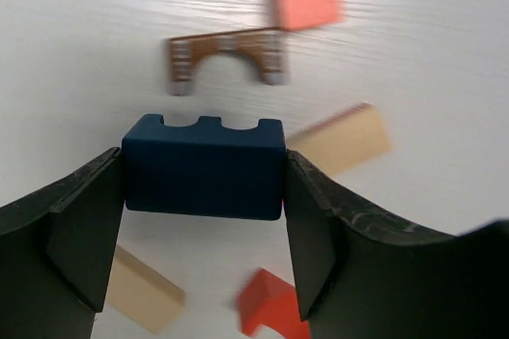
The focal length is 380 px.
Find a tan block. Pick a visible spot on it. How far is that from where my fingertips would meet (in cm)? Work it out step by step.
Where the fingertips would meet: pixel (204, 158), depth ≈ 14.9 cm
Tan block: pixel (144, 296), depth ≈ 23.6 cm
Forward = object depth - fingertip depth = 23.6 - 14.9 = 8.7 cm
Right of the fingertips ≈ -4.1 cm
Down from the fingertips ≈ 9.6 cm
Total distance = sqrt(forward^2 + right^2 + down^2) = sqrt(8.7^2 + (-4.1)^2 + 9.6^2) = 13.6 cm
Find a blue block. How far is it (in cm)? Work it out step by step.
Pixel: (209, 169)
Opposite edges: (125, 163), (284, 170)
Span in pixels = sqrt((284 - 125)^2 + (170 - 163)^2) = 159 px
Actual span ≈ 5.7 cm
Depth = focal length * actual span / span in pixels = 380 * 5.7 / 159 = 13.6 cm
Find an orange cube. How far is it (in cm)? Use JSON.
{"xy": [307, 0], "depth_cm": 18.7}
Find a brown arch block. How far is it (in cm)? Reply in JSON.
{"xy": [260, 44], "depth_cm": 19.0}
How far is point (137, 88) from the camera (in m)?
0.223
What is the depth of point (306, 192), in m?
0.104
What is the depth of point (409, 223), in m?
0.077
